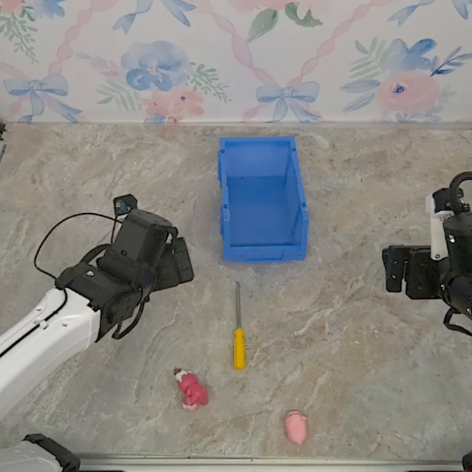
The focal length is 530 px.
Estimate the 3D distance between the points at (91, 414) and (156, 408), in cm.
10.4
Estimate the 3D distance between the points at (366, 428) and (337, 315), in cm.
18.8
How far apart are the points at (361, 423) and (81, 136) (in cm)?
82.2
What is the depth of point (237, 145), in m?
1.05
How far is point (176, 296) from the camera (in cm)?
96.0
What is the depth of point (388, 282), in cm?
71.5
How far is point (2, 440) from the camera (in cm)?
81.0
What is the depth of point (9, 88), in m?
1.18
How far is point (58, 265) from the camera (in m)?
1.00
